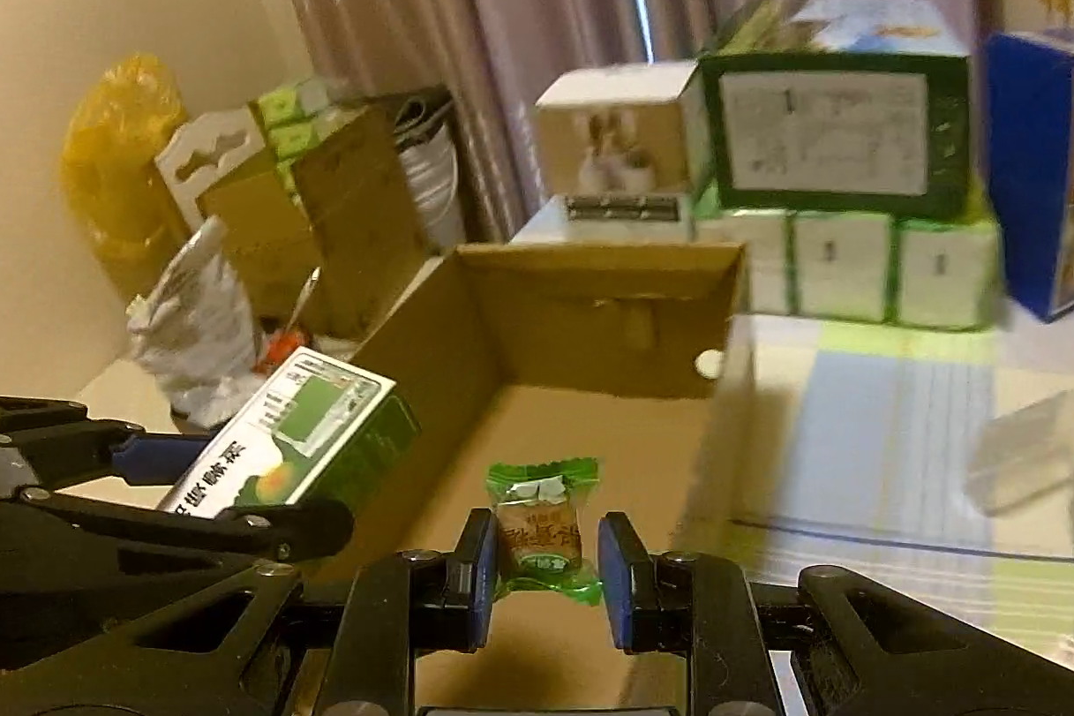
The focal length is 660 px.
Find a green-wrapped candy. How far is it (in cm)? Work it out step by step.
Pixel: (544, 526)
Edge pixels: (540, 590), (543, 462)
Span in pixels = √((543 - 540)² + (590 - 462)²) = 128 px
Real span ≈ 2.9 cm
Distance from the camera = focal length · real span / span in pixels = 660 · 2.9 / 128 = 15.0 cm
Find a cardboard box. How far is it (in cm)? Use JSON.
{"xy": [461, 340], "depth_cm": 49.1}
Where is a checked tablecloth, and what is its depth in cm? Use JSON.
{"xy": [903, 430], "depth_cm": 40.9}
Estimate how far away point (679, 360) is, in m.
0.463
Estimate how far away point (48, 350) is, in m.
1.293
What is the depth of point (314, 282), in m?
1.193
